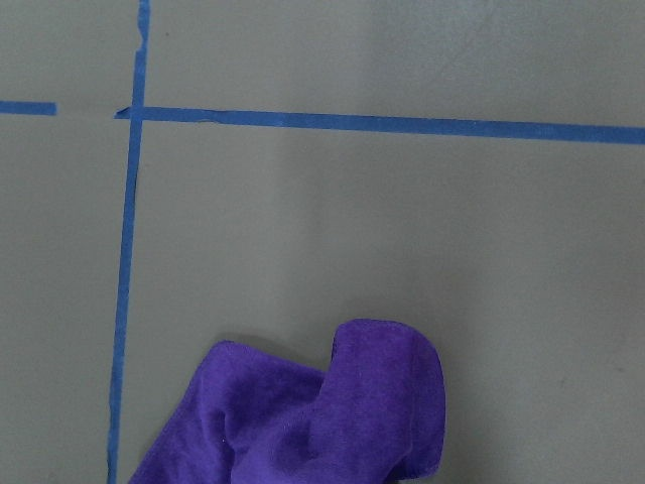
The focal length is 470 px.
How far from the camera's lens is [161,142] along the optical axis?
0.34 metres

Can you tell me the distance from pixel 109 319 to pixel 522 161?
31.2cm

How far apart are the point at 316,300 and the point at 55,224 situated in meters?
0.21

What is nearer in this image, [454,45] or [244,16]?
[454,45]

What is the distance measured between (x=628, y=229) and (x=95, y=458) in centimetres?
40.8

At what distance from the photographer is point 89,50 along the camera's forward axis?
0.35 meters

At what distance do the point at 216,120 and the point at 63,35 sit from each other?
5.65 inches

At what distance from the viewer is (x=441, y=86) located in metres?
0.29

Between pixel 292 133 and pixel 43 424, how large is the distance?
30.5 cm

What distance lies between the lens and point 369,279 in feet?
1.01

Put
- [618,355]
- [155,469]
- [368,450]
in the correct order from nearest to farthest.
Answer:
[368,450] → [618,355] → [155,469]

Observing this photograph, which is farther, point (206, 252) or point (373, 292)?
point (206, 252)

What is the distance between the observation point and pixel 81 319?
1.182 ft

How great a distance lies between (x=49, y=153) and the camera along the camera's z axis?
0.36 meters

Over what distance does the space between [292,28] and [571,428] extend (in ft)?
1.02

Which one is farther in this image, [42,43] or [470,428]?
[42,43]

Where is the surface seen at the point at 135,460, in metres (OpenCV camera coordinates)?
(-0.143, 0.167, 0.354)

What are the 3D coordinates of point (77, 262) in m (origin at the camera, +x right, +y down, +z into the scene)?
(-0.190, 0.017, 0.359)

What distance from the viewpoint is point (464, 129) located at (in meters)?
0.29

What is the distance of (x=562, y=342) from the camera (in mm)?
283

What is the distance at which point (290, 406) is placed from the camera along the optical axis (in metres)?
0.31

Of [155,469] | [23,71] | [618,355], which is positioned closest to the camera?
[618,355]

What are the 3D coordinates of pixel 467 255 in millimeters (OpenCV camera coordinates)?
(90, 9, 293)
